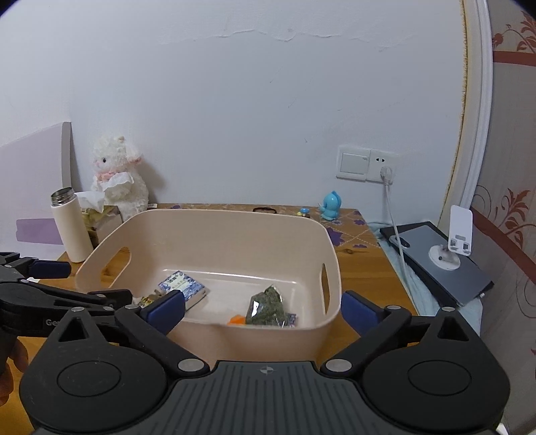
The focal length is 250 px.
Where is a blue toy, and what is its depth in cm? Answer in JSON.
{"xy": [332, 206], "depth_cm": 59.4}
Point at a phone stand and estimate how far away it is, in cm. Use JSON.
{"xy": [446, 258], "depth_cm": 52.4}
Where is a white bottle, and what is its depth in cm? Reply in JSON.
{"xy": [69, 228], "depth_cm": 39.4}
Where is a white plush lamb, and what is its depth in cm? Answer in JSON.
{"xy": [117, 181], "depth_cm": 51.8}
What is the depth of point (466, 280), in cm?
45.8
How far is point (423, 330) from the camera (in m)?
0.077
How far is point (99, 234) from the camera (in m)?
0.475
